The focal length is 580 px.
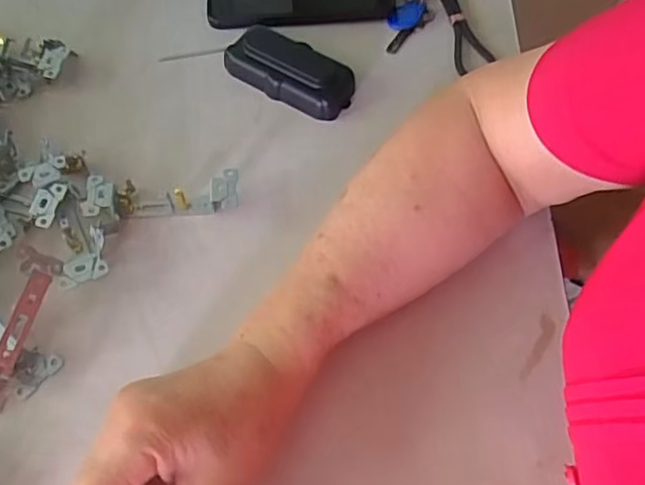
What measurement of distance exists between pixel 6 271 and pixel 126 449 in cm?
19.9

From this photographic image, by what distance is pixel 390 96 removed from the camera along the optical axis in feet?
1.588

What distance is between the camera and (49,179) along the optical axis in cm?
40.5

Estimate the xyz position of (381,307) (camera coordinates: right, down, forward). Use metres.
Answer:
(0.035, 0.040, 0.359)

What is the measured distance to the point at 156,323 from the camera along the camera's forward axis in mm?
380

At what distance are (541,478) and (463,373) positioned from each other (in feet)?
0.237

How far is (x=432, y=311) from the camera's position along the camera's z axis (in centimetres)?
38.3

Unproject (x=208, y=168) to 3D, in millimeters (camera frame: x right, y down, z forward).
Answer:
(-88, -56, 438)

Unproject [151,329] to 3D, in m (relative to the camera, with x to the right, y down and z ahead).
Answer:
(-0.113, 0.057, 0.378)

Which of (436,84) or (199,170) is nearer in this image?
(199,170)

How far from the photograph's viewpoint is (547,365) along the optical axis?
0.379 metres

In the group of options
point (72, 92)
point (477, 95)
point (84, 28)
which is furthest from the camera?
point (84, 28)

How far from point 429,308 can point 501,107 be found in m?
0.135

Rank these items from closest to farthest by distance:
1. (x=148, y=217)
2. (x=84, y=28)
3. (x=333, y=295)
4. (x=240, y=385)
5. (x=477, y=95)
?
(x=240, y=385) → (x=333, y=295) → (x=477, y=95) → (x=148, y=217) → (x=84, y=28)

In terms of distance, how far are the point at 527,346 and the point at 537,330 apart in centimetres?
1.6

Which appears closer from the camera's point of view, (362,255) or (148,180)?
(362,255)

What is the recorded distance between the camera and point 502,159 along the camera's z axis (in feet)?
1.233

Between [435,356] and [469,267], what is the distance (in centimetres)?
6.6

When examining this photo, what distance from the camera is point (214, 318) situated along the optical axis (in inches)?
14.97

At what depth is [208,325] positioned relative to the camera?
37.8cm

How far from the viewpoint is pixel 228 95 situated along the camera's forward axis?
0.478m

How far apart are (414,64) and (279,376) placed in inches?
12.29

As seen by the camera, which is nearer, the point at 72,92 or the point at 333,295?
the point at 333,295
